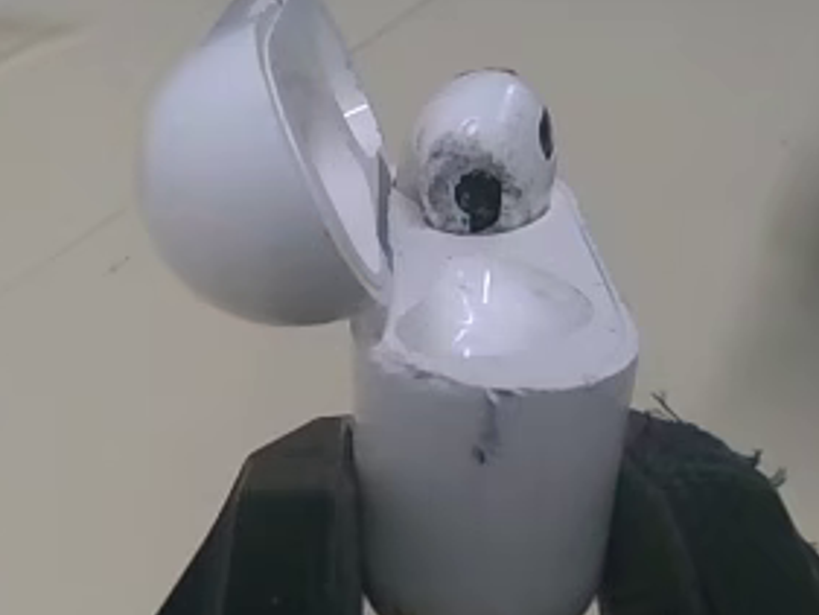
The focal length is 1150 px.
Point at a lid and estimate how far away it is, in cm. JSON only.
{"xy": [260, 176], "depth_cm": 7.4}
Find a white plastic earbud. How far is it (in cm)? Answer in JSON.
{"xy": [482, 158], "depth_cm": 8.2}
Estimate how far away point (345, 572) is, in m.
0.072
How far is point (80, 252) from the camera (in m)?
0.351
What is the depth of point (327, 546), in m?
0.073
